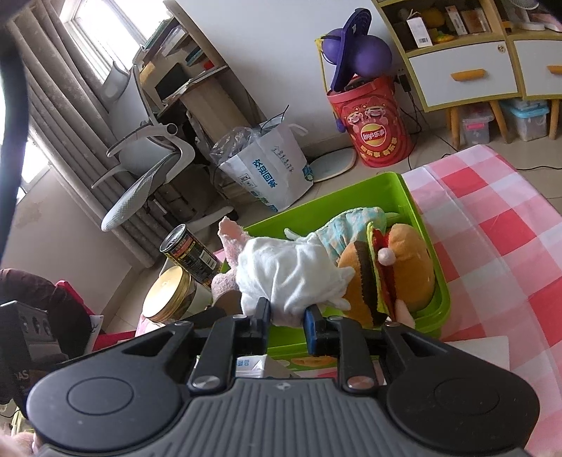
Camera distance of the spot at pixel column 491, row 208?
A. 379 millimetres B. 592 millimetres C. 243 millimetres
Answer: C. 243 millimetres
How much extra depth does the spot at pixel column 112, row 189 have over the spot at pixel column 202, row 273?
A. 1687 millimetres B. 2870 millimetres C. 992 millimetres
Answer: C. 992 millimetres
Which is closest to the camera between the spot at pixel column 394, row 340 and the spot at pixel column 376, row 75?
A. the spot at pixel column 376, row 75 B. the spot at pixel column 394, row 340
Answer: B. the spot at pixel column 394, row 340
